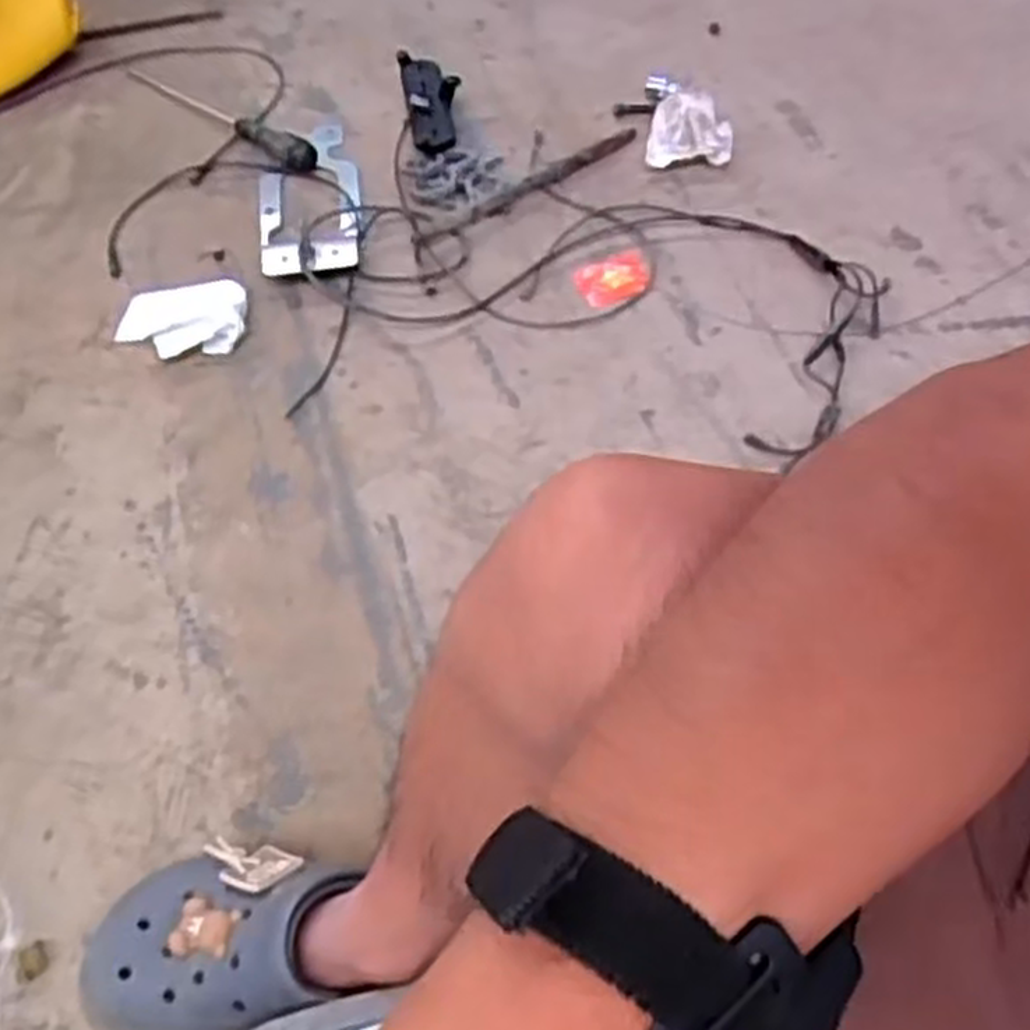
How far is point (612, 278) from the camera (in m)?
1.05
